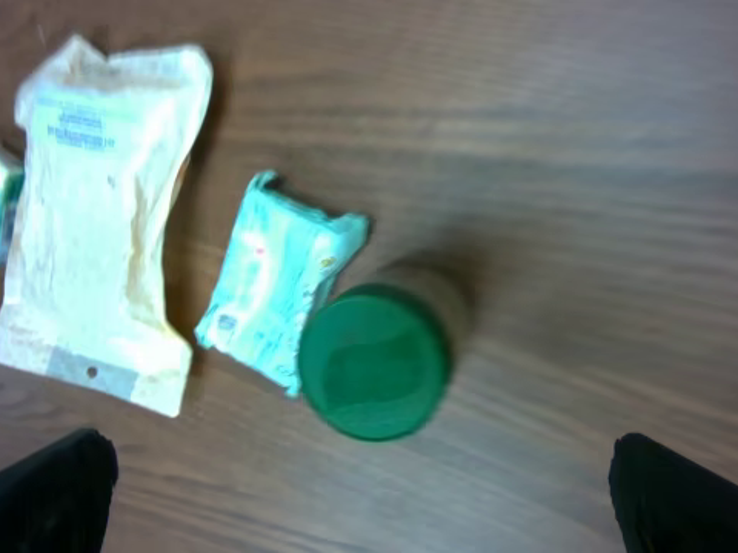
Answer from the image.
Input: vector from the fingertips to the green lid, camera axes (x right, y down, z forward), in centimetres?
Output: [0.1, 0.1, 11.2]
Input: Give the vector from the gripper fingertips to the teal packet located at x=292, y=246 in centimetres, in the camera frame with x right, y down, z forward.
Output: [-4.2, -5.0, 17.3]
